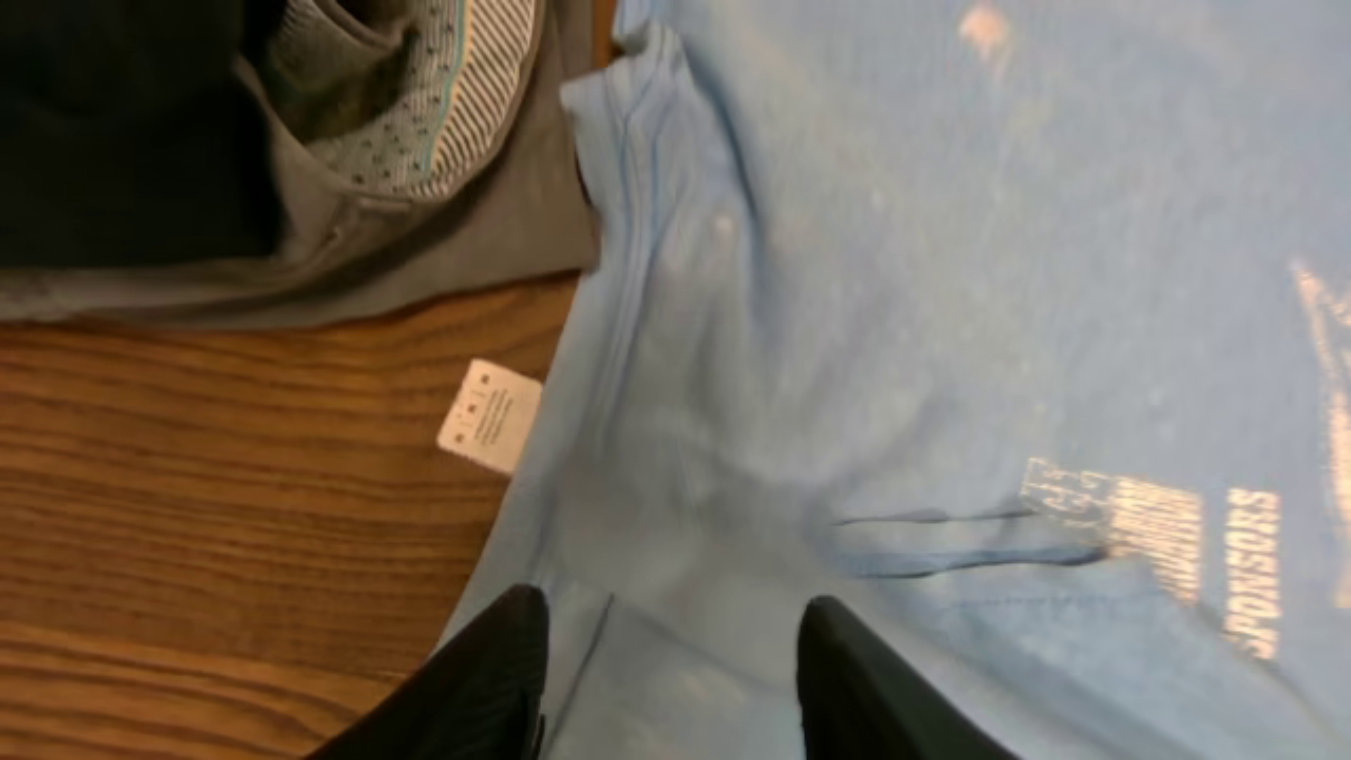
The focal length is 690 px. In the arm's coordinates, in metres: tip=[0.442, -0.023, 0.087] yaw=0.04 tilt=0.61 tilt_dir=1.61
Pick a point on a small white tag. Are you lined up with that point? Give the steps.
Small white tag: pixel (486, 431)
Spot straight below the gripper: (675, 558)
Error right in the image: about -0.053 m
Error up in the image: about 0.034 m
Image right, in the arm's axes = (cos(yaw), sin(yaw)) = (cos(0.04), sin(0.04)) = (0.999, 0.040)
Image up, in the arm's axes = (-sin(yaw), cos(yaw)) = (-0.040, 0.999)
Move = error right * image right + error up * image up = -0.053 * (0.999, 0.040) + 0.034 * (-0.040, 0.999) = (-0.054, 0.032) m
Target = tip + move = (0.442, -0.023) + (-0.054, 0.032) = (0.388, 0.009) m
Length of the move = sqrt((-0.054)^2 + 0.032^2) = 0.063 m
Lined up (within 0.02 m)? 0.063 >= 0.02, so no
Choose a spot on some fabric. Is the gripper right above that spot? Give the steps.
Fabric: pixel (944, 391)
Spot straight below the gripper: (675, 558)
Error right in the image: about 0.075 m
Error up in the image: about 0.046 m
Image right, in the arm's axes = (cos(yaw), sin(yaw)) = (cos(0.04), sin(0.04)) = (0.999, 0.040)
Image up, in the arm's axes = (-sin(yaw), cos(yaw)) = (-0.040, 0.999)
Move = error right * image right + error up * image up = 0.075 * (0.999, 0.040) + 0.046 * (-0.040, 0.999) = (0.073, 0.049) m
Target = tip + move = (0.442, -0.023) + (0.073, 0.049) = (0.515, 0.026) m
Length of the move = sqrt(0.073^2 + 0.049^2) = 0.088 m
Lined up (within 0.02 m)? 0.088 >= 0.02, so no
